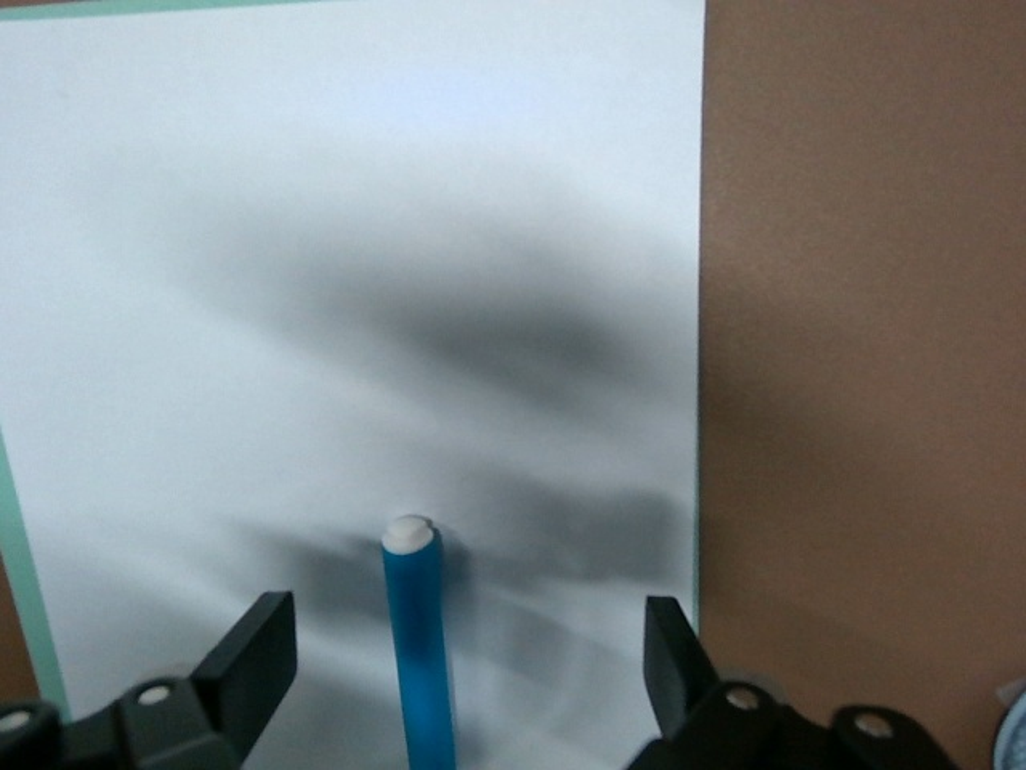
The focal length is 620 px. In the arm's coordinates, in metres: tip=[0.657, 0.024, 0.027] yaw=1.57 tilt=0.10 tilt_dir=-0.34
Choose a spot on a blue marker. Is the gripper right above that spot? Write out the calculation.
Blue marker: pixel (411, 544)
Going straight down, the gripper lands at: (484, 560)
Offset right in the picture ≈ -0.020 m
Offset up in the picture ≈ 0.010 m
Picture right, in the arm's axes = (cos(yaw), sin(yaw)) = (cos(1.57), sin(1.57)) = (0.001, 1.000)
Picture up, in the arm's axes = (-sin(yaw), cos(yaw)) = (-1.000, 0.001)
Move = offset right × picture right + offset up × picture up = -0.020 × (0.001, 1.000) + 0.010 × (-1.000, 0.001) = (-0.010, -0.020) m
Target = tip + move = (0.657, 0.024) + (-0.010, -0.020) = (0.647, 0.004) m
Length of the move = √((-0.010)² + (-0.020)²) = 0.022 m
Lined up (within 0.02 m)? 0.022 ≥ 0.02, so no
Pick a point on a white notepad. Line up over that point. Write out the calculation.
White notepad: pixel (350, 263)
Going straight down, the gripper lands at: (484, 560)
Offset right in the picture ≈ -0.035 m
Offset up in the picture ≈ 0.091 m
Picture right, in the arm's axes = (cos(yaw), sin(yaw)) = (cos(1.57), sin(1.57)) = (0.001, 1.000)
Picture up, in the arm's axes = (-sin(yaw), cos(yaw)) = (-1.000, 0.001)
Move = offset right × picture right + offset up × picture up = -0.035 × (0.001, 1.000) + 0.091 × (-1.000, 0.001) = (-0.091, -0.035) m
Target = tip + move = (0.657, 0.024) + (-0.091, -0.035) = (0.566, -0.011) m
Length of the move = √((-0.091)² + (-0.035)²) = 0.097 m
Already lined up (within 0.02 m)? 0.097 ≥ 0.02, so no
